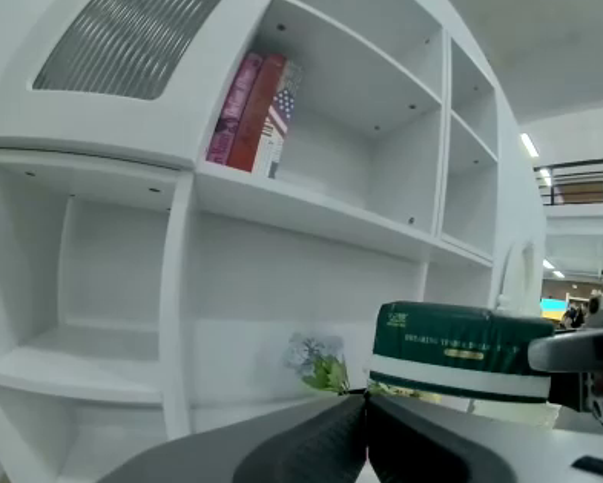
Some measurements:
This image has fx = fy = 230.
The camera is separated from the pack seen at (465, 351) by 5.6 in.
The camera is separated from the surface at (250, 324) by 20.2 in.
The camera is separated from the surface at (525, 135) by 128.3 in.
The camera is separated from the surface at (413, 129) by 19.9 in.
